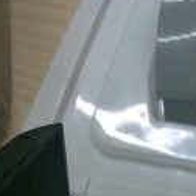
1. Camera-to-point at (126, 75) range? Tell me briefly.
It's about 0.196 m away.
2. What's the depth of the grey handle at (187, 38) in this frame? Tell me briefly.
Maybe 0.159 m.
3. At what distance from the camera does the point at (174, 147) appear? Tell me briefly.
Somewhere near 0.164 m.
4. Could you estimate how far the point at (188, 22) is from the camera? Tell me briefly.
It's roughly 0.160 m from the lens.
